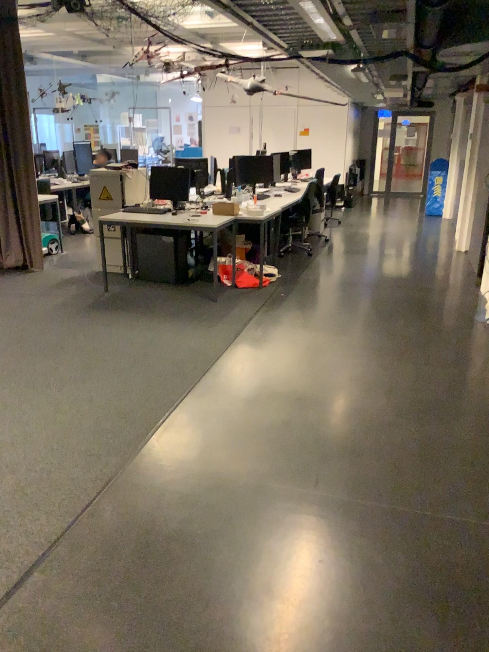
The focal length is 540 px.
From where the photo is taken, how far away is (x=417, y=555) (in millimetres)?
2012

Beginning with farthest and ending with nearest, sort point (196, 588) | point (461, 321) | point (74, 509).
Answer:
point (461, 321)
point (74, 509)
point (196, 588)

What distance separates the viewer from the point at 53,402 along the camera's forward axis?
313 cm

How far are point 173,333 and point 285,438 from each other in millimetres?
1708

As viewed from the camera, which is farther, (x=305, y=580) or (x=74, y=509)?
(x=74, y=509)

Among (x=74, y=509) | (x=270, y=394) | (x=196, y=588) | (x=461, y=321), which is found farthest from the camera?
(x=461, y=321)

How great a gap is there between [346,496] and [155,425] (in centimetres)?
109

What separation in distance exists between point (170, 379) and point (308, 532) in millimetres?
1571

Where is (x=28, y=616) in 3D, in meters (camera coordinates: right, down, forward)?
(-0.70, 0.96, 1.75)

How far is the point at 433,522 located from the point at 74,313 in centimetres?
348

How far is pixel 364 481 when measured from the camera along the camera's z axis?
245 cm

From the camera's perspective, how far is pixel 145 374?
351 centimetres

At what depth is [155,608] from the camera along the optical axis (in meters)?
1.78

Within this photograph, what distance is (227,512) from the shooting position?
7.37 feet

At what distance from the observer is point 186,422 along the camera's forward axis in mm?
2934

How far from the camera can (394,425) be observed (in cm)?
292

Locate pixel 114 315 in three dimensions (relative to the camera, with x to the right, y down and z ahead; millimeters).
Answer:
(-1107, -26, 4648)

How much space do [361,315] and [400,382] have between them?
1.33 metres

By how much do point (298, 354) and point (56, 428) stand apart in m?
1.75

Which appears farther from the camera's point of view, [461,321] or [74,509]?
[461,321]

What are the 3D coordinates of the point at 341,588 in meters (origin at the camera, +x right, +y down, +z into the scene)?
(0.34, 0.93, 1.86)

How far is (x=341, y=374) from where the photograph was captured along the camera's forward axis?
3.56 metres
